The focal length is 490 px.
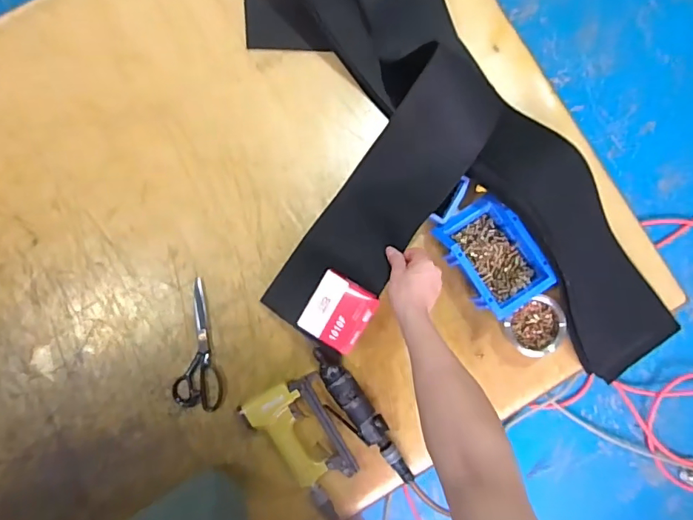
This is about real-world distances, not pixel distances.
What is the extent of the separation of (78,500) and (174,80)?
0.741 metres

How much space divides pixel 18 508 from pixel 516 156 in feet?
3.238

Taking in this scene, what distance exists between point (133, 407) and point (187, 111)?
519 millimetres

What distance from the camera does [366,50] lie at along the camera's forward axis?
87.7 centimetres

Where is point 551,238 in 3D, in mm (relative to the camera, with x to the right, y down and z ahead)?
(335, -34, 798)

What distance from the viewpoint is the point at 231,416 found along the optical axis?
2.709 feet

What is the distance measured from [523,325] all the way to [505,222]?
0.584ft

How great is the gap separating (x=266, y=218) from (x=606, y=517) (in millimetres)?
1338

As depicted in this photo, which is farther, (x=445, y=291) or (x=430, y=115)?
(x=445, y=291)

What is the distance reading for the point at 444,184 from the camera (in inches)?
30.53

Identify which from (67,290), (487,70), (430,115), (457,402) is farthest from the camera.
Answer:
(487,70)

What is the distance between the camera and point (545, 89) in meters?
0.915

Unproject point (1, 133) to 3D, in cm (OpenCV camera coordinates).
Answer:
(-59.9, -21.9, 85.1)

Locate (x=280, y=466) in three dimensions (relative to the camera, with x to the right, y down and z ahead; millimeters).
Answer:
(-108, 340, 808)

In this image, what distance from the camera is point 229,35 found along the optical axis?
893 mm

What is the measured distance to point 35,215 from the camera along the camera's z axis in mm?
843

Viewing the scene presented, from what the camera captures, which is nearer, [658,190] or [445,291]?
[445,291]

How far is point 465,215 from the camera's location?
2.776 feet

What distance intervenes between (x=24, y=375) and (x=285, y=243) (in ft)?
1.611

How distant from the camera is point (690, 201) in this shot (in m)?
1.511

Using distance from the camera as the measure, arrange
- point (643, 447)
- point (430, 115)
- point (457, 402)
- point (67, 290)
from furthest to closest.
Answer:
point (643, 447) > point (67, 290) > point (430, 115) > point (457, 402)

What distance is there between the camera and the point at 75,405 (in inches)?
32.34

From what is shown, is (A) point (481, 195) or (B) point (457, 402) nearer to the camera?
(B) point (457, 402)
